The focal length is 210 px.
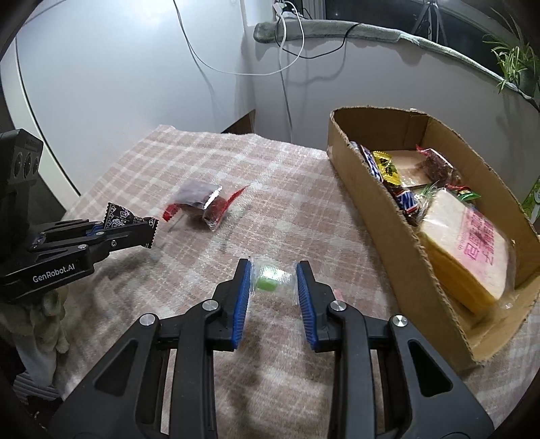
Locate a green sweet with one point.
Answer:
(271,278)

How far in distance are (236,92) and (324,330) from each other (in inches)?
26.49

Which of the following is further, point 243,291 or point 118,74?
point 118,74

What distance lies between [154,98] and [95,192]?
0.23 meters

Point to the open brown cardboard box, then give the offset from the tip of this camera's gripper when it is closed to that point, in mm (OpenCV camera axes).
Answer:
(381, 199), offset (70, -45, -8)

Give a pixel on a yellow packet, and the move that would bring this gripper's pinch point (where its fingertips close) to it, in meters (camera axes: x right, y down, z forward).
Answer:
(386,165), offset (0.126, -0.088, 0.070)

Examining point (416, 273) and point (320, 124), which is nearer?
point (416, 273)

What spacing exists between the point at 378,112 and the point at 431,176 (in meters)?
0.10

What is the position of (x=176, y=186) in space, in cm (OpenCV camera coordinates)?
(-11.7, -3.2, 23.5)

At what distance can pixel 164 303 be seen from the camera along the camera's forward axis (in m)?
0.14

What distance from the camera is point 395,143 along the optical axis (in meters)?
0.24

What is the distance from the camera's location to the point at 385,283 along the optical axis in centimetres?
13.8

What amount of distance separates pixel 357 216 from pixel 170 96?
45.8 centimetres

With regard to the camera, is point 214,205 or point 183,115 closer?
point 214,205

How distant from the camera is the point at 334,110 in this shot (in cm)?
20.0

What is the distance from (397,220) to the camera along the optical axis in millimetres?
106

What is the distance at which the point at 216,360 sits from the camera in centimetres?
11.3

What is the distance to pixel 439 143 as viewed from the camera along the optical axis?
0.655 feet

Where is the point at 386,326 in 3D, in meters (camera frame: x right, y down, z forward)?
(0.047, 0.046, 0.066)

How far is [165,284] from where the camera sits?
15.4 cm
